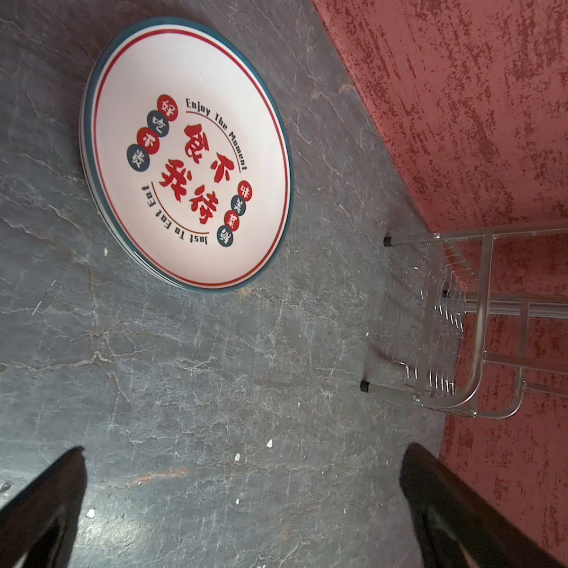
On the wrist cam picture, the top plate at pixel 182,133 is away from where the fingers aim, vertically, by 0.071 m up.
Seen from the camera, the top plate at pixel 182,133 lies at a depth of 0.267 m.
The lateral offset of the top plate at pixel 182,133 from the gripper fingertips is 0.051 m to the left.
